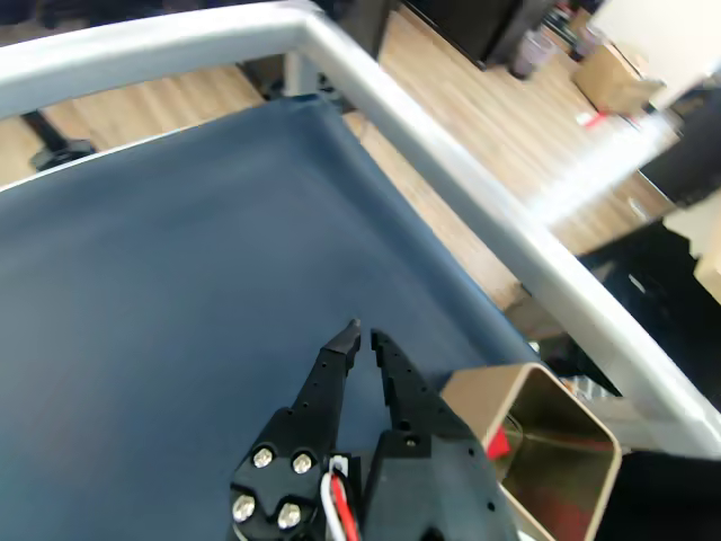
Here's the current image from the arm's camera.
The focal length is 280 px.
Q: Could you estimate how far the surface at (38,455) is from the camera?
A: About 150mm.
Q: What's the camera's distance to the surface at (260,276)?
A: About 224mm.
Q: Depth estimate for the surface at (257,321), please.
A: About 209mm.
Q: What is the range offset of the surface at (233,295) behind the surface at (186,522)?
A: About 57mm.
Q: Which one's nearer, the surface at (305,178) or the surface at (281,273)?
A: The surface at (281,273).
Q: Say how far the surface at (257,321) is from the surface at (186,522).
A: About 119mm.
